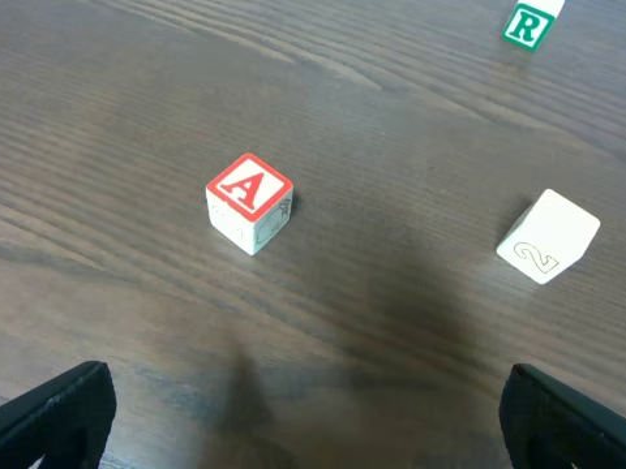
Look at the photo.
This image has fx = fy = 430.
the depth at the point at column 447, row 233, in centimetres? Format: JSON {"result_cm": 23.3}
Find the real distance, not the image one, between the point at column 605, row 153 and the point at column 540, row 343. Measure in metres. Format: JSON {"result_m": 0.155}
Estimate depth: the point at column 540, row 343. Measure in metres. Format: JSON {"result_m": 0.206}
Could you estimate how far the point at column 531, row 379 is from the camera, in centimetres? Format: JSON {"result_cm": 8.5}
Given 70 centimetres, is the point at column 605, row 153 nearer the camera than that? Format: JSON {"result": true}
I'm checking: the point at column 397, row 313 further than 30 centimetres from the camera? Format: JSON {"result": false}
